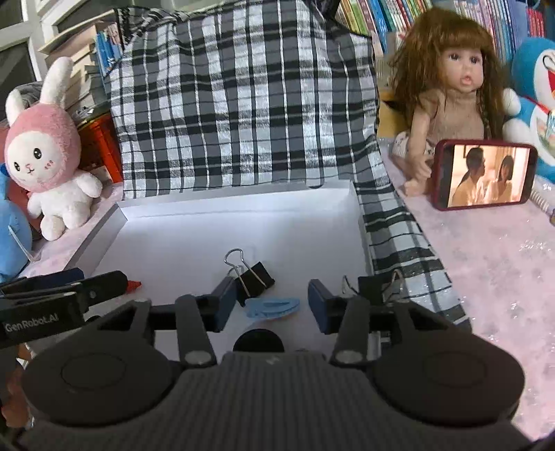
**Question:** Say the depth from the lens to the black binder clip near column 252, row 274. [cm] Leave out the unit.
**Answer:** 20.5

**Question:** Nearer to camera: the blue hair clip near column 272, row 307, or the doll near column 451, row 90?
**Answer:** blue hair clip

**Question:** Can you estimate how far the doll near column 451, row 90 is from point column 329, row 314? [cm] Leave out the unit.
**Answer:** 30.8

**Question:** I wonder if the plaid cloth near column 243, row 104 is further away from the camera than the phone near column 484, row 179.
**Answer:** Yes.

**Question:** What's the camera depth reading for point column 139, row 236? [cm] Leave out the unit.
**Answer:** 29.1

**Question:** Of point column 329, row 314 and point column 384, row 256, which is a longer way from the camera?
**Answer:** point column 384, row 256

